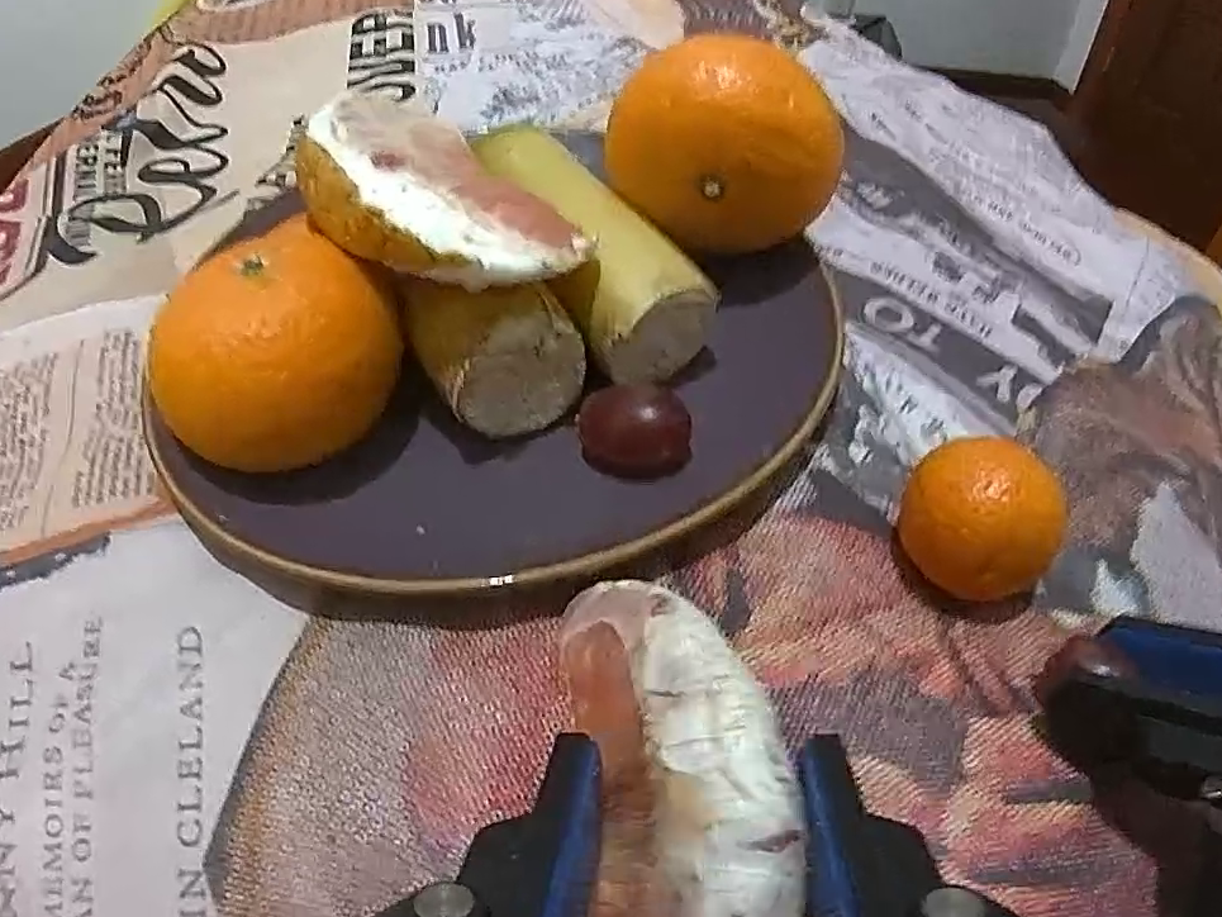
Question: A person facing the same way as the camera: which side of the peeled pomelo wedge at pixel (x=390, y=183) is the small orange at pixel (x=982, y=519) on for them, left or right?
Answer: right

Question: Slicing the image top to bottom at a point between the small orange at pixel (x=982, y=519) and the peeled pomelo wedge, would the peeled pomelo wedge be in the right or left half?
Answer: left

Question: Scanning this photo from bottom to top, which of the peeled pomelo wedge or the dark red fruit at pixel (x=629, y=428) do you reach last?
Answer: the peeled pomelo wedge

